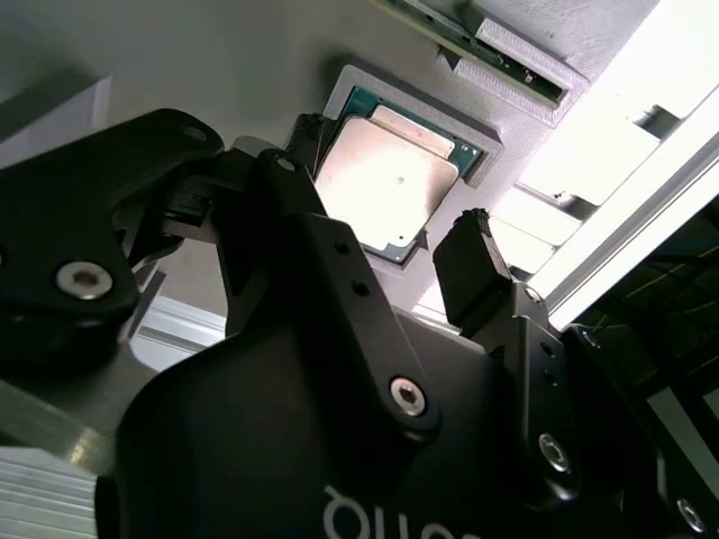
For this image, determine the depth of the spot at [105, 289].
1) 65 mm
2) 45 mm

1

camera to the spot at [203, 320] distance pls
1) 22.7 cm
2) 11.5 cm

1

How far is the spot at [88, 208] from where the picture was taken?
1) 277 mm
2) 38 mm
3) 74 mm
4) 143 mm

3

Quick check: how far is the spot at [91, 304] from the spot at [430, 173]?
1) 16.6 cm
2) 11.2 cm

2

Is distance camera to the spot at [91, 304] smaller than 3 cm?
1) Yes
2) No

2

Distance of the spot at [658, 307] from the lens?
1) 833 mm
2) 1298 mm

2

